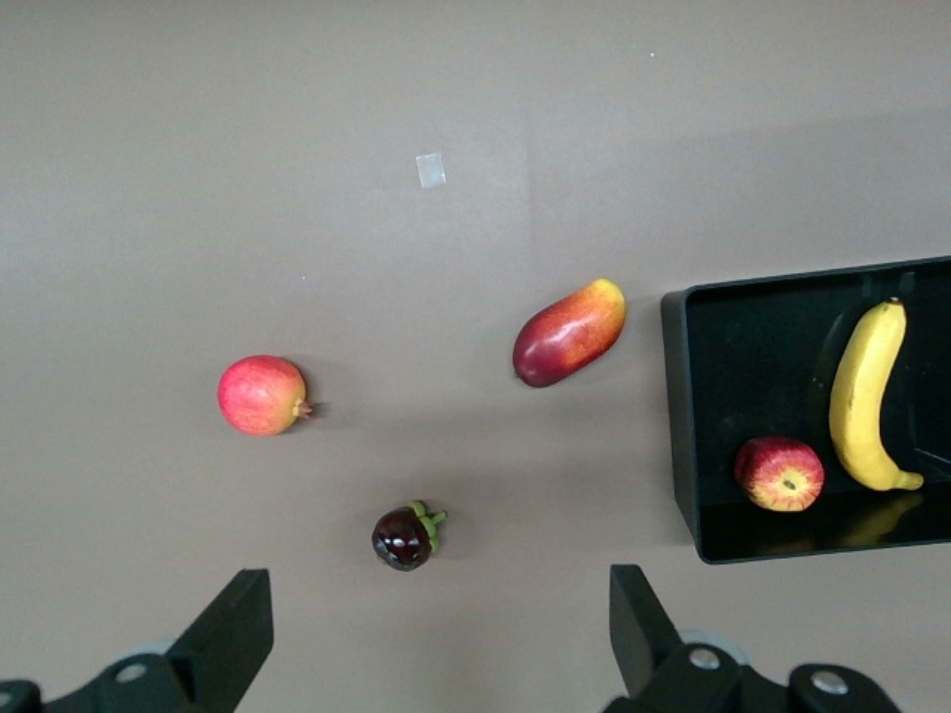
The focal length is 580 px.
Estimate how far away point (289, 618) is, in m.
0.623
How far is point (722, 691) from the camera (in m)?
0.095
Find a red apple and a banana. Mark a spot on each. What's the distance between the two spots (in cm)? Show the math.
Red apple: pixel (780, 474), depth ≈ 51.4 cm
Banana: pixel (864, 372), depth ≈ 52.7 cm
Gap across the image ≈ 12.4 cm
Depth gap = 52.7 - 51.4 = 1.3 cm
Total distance = √(gap across the image² + depth gap²) = √(12.4² + 1.3²) = 12.5 cm
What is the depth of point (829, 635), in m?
0.601
